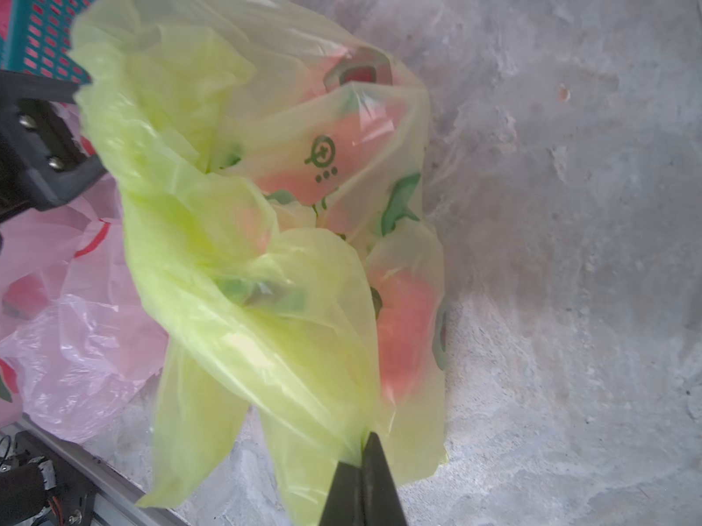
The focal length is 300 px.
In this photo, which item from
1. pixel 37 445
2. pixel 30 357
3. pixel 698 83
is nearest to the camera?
pixel 698 83

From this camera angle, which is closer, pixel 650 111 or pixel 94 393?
pixel 650 111

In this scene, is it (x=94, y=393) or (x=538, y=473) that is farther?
(x=94, y=393)

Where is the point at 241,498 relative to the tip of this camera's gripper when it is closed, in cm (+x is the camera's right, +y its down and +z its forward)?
(-10.9, 15.8, 18.7)

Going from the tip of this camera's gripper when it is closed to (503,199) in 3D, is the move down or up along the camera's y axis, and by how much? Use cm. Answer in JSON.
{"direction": "up", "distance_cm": 9.6}

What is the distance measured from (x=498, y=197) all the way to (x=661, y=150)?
3.49 inches

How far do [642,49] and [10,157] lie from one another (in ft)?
1.264

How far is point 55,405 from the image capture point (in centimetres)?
25.2

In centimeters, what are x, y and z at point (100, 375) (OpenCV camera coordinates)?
(-21.0, 8.9, 25.1)

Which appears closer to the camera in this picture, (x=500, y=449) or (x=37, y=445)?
(x=500, y=449)

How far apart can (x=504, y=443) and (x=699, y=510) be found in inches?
3.83

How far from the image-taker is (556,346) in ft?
0.602

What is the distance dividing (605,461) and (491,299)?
10.9cm

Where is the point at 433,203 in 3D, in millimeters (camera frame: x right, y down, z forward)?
(63, -42, 225)

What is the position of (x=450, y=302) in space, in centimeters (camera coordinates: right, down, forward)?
(7.3, 2.8, 21.4)

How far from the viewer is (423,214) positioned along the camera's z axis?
0.228 metres

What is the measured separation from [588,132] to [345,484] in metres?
0.232

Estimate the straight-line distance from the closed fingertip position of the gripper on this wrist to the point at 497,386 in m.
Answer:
0.144

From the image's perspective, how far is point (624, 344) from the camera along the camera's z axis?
0.169 m

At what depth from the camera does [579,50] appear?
19.3cm

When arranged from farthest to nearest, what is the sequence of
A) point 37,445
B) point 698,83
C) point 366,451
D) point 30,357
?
point 37,445
point 30,357
point 698,83
point 366,451

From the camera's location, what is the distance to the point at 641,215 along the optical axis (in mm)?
172

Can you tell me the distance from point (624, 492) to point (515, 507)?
0.205 feet

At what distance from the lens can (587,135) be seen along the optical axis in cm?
18.7

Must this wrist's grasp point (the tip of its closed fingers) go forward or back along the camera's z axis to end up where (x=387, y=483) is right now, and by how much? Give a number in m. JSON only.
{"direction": "back", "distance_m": 0.024}

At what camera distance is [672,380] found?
15.9cm

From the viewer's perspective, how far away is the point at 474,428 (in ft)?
0.653
